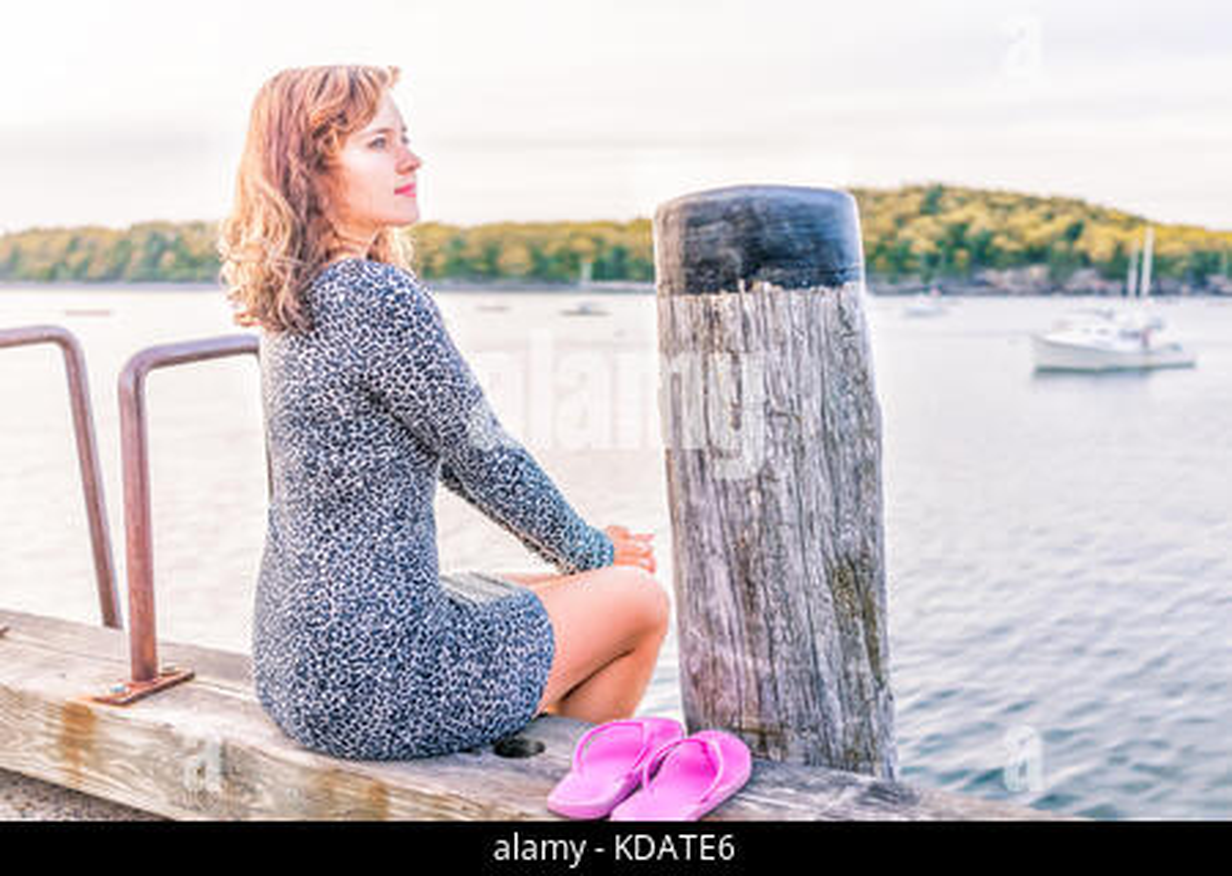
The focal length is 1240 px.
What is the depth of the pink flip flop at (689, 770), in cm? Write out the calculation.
Opposite edges: (610, 819), (748, 748)
Real span ≈ 24.4 cm
Span in pixels = √((748 - 610)² + (819 - 748)²) = 155 px
Depth = focal length × real span / span in pixels = 1240 × 24.4 / 155 = 195.2 cm
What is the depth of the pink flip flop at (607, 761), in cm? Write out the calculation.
Opposite edges: (651, 717), (560, 817)
Real span ≈ 21.9 cm
Span in pixels = √((651 - 560)² + (817 - 717)²) = 135 px
Depth = focal length × real span / span in pixels = 1240 × 21.9 / 135 = 201.2 cm
